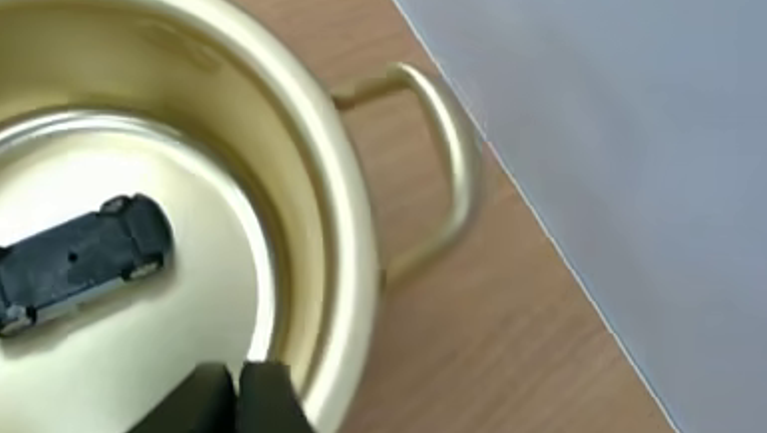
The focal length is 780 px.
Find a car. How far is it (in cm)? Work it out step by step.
Location: (62, 262)
Edge pixels: (45, 230), (75, 303)
Apparent size = √((75 − 45)² + (303 − 230)²) = 79 px
Real size ≈ 2.5 cm
Depth = focal length × real size / apparent size = 780 × 2.5 / 79 = 24.7 cm
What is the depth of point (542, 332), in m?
0.268
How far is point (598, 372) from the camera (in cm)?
26.6
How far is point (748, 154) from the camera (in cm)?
17.4
